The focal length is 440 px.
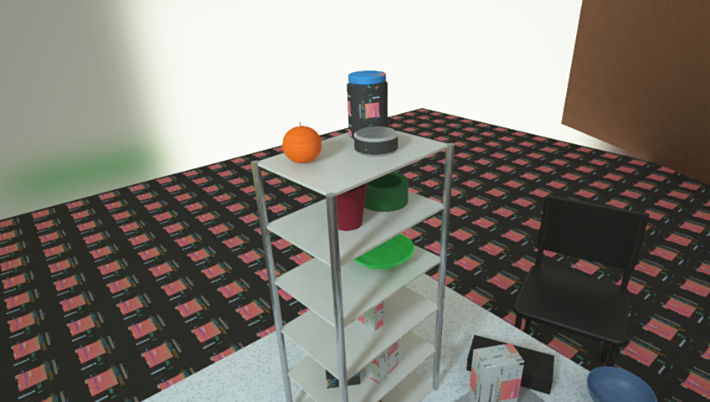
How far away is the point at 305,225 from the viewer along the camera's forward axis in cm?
87.9

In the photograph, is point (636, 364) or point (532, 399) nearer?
point (532, 399)

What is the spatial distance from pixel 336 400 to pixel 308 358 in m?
0.147

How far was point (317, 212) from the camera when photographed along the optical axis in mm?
929

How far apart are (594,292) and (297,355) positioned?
148.3cm

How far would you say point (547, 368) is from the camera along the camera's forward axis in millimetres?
1158

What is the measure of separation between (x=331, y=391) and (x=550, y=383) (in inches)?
22.20

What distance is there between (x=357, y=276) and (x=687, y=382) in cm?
211.9

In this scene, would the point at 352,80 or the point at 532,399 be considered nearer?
the point at 352,80

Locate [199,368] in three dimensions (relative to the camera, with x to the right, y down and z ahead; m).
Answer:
(-0.813, 0.878, 2.326)

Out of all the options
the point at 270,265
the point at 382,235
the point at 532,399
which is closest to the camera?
the point at 382,235

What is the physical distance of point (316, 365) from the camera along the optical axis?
3.539 ft

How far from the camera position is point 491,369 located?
1025 mm

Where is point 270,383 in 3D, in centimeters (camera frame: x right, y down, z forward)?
(-23.1, 49.7, 120.7)

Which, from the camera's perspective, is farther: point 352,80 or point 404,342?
point 404,342

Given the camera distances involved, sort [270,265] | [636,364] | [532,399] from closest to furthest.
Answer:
[270,265] → [532,399] → [636,364]

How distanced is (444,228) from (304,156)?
35.7 centimetres

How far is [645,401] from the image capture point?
1.088m

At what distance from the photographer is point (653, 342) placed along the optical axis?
93.56 inches

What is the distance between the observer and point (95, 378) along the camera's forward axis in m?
2.290

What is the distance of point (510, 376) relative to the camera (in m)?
1.047

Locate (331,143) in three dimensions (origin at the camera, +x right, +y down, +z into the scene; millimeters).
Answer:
(-47, -117, 910)

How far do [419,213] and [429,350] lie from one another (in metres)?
0.405
